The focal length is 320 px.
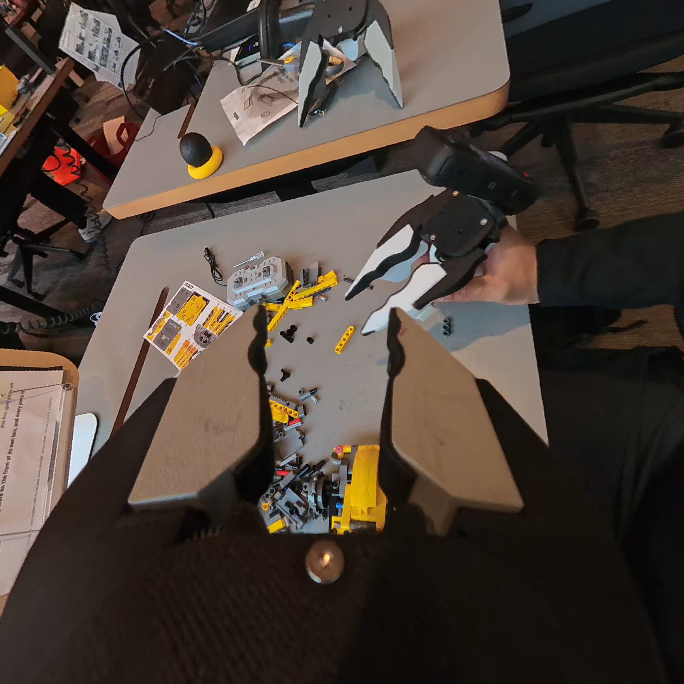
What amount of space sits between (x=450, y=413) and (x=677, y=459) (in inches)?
16.17

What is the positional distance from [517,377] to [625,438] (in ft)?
0.491

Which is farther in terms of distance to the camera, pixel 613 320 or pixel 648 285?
pixel 613 320

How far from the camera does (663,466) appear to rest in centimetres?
34.2

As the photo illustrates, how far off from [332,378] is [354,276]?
15.3cm

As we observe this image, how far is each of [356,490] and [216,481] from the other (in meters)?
0.260

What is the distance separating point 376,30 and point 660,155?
121.0cm

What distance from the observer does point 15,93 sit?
153.0cm

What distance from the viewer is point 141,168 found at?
2.127 feet

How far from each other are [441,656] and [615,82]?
1.221 metres

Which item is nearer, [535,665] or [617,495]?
[535,665]

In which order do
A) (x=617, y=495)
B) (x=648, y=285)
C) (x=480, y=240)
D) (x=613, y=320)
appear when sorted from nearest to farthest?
(x=480, y=240) → (x=648, y=285) → (x=617, y=495) → (x=613, y=320)

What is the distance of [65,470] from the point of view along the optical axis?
41.0cm

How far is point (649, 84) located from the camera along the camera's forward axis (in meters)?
0.783

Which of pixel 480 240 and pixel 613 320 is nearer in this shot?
pixel 480 240

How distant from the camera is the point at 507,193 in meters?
0.256

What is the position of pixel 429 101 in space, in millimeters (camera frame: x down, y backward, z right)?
(-321, -427, 115)

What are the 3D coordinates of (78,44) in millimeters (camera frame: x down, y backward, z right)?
(-2180, -2219, -1942)

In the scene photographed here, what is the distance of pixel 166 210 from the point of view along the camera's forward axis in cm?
199.8

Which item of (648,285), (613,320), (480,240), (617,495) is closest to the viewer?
(480,240)

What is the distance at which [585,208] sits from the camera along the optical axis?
1032mm

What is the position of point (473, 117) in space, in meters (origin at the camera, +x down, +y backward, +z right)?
(-0.296, -0.425, 0.171)

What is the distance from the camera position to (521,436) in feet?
0.253
